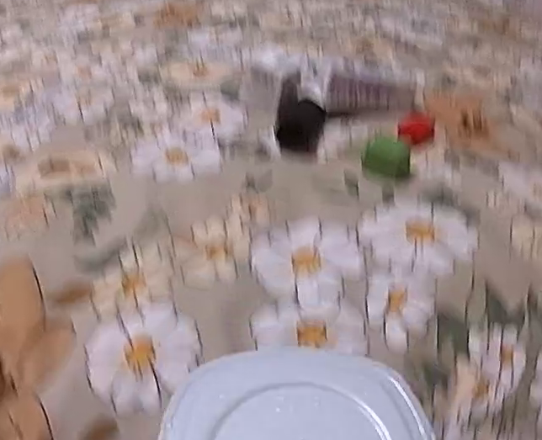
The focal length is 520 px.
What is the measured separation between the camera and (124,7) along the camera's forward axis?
888 mm

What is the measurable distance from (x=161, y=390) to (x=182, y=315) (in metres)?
0.05

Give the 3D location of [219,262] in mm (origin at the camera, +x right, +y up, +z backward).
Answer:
(-33, -27, -326)

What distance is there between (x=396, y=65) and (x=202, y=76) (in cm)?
25.7

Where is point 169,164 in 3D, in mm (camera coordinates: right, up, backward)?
(-85, 49, -429)

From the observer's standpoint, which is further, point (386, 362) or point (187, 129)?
point (187, 129)

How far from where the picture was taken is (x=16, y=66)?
0.65 metres

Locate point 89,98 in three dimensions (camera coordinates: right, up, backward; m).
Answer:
(-0.197, 0.140, -0.535)

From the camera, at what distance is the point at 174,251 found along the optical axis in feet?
1.09

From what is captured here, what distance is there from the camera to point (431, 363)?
27.5 cm

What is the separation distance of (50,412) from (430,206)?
29.6 cm

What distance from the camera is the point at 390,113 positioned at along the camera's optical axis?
52.4 cm

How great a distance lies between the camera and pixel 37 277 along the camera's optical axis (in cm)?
31.4

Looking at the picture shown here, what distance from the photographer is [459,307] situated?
298mm

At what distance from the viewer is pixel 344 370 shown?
8.4 cm

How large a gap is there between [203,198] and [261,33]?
43.2 cm

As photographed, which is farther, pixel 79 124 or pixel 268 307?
pixel 79 124

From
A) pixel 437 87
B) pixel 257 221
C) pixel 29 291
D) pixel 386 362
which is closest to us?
pixel 386 362

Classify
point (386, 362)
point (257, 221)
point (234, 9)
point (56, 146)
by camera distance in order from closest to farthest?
point (386, 362) → point (257, 221) → point (56, 146) → point (234, 9)

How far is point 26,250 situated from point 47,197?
0.219ft

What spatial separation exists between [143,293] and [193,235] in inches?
2.46

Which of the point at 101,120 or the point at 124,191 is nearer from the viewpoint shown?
the point at 124,191

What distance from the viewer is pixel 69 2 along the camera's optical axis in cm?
99.1
